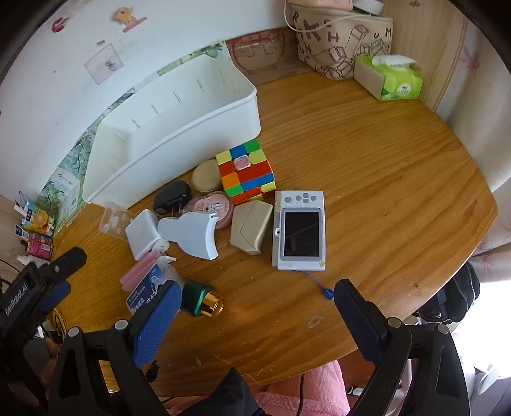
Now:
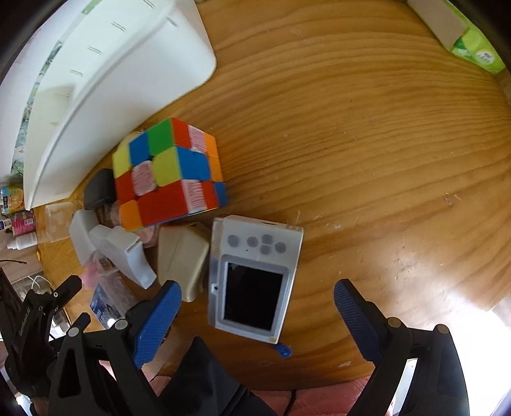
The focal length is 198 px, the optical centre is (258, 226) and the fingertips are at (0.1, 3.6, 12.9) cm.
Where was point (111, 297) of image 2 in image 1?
[168, 276]
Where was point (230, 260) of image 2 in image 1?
[287, 210]
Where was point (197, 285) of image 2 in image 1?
[264, 234]
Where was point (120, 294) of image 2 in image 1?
[174, 275]
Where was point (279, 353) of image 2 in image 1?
[326, 298]
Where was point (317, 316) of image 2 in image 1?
[346, 255]
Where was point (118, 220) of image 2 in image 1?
[193, 211]
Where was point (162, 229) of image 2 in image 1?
[236, 207]
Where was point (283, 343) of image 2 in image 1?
[328, 287]
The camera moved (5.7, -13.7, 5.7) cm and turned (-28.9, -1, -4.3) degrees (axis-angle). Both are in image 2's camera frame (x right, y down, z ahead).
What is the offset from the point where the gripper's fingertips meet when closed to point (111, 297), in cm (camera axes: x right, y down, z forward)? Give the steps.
Same point in image 1: (168, 276)
Lens distortion: too large to triangulate
Depth by eye ≈ 16.6 cm
Right of the camera ≈ -16.5 cm
Down from the camera ≈ 7.9 cm
Offset = (right, down, depth) - fingertips = (-16.5, 7.9, 16.6) - (0.1, 3.6, 12.9) = (-16.6, 4.3, 3.7) cm
Between the fingers? no
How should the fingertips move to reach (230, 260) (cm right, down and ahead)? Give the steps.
Same point in image 1: (287, 210)
Lens distortion: small
Corrected for the turn = (287, 210) rotated by (28.9, 1, 4.3) degrees = (302, 98)
Parallax in y = 98 - 260 = -162 px
Pixels from centre = 98 - 226 = -128 px
Depth = (focal length * move down - pixels from centre * move ahead) / parallax = (198 * (-13.7) - (-128) * 5.7) / (-162) = (-2712.6 - (-729.6)) / (-162) = -1983 / (-162) = 12.2 cm
Right of the camera = (x - centre x) * depth / focal length = (230 - 258) * 12.2 / 198 = -1.7 cm
Down from the camera = (y - centre y) * depth / focal length = (260 - 226) * 12.2 / 198 = 2.1 cm
Offset = (right, down, depth) - fingertips = (-1.7, 2.1, 12.2) - (0.1, 3.6, 12.9) = (-1.8, -1.5, -0.7) cm
Between the fingers? maybe
